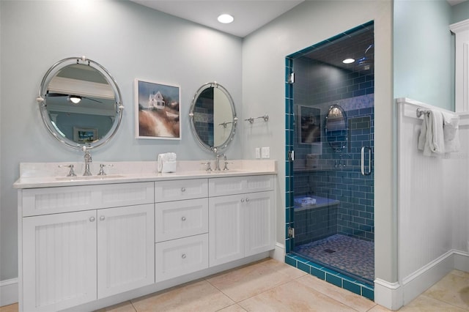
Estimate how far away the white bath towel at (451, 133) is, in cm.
215.2
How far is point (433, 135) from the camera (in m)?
2.02
